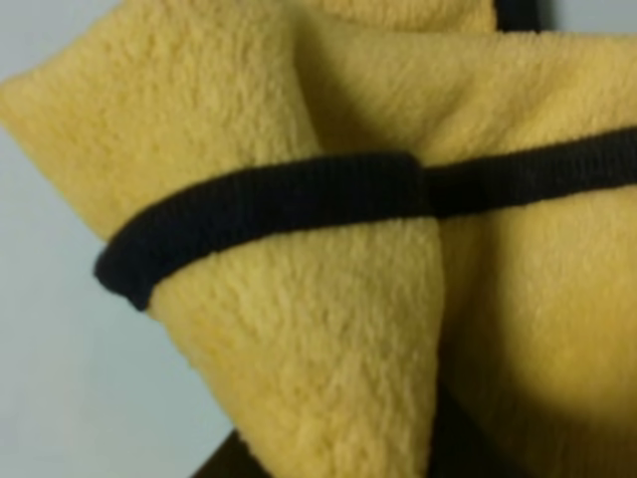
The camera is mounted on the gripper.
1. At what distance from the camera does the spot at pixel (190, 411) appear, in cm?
16.3
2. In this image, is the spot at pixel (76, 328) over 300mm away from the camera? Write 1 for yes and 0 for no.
0
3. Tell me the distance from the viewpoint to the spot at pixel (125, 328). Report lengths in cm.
16.6
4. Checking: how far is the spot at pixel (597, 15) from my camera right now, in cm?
13.3
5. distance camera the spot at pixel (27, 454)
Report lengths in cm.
17.5
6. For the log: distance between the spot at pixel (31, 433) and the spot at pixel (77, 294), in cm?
4.4
